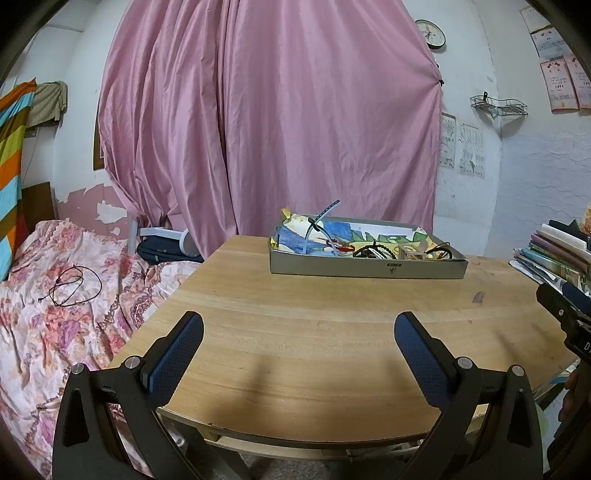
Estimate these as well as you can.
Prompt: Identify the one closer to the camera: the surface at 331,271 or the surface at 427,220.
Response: surface at 331,271

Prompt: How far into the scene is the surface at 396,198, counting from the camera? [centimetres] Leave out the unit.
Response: 90.3

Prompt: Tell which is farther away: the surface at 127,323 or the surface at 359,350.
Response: surface at 127,323

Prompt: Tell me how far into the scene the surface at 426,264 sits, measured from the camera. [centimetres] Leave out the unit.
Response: 31.3

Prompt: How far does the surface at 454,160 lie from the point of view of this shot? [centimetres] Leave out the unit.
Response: 87.0

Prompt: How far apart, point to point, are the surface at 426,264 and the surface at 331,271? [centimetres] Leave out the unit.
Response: 15.4

